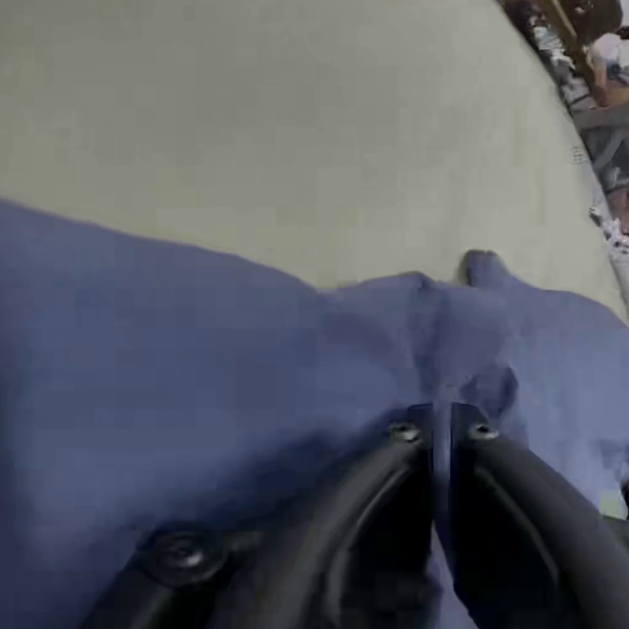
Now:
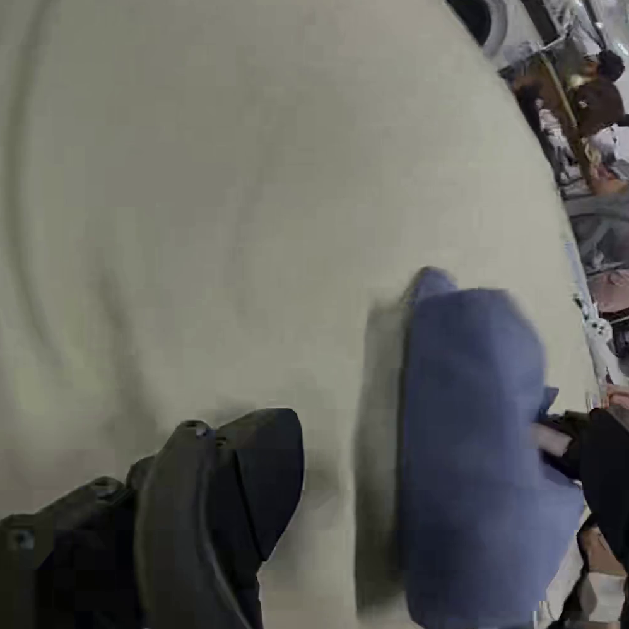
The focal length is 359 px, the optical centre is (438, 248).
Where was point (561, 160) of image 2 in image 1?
[564, 73]
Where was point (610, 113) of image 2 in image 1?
[610, 19]
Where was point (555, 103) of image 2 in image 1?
[549, 11]
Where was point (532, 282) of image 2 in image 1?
[531, 192]
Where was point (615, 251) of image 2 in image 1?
out of view
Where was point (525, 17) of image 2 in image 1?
out of view
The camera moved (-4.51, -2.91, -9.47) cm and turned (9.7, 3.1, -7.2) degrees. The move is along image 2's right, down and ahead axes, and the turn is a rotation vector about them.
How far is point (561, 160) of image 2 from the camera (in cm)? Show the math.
Match in image 1: (564, 73)
Lens distortion: too large to triangulate
Depth ≈ 156.8 cm
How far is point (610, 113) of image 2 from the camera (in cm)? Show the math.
Match in image 1: (610, 19)
Lens distortion: too large to triangulate
Depth ≈ 145.8 cm
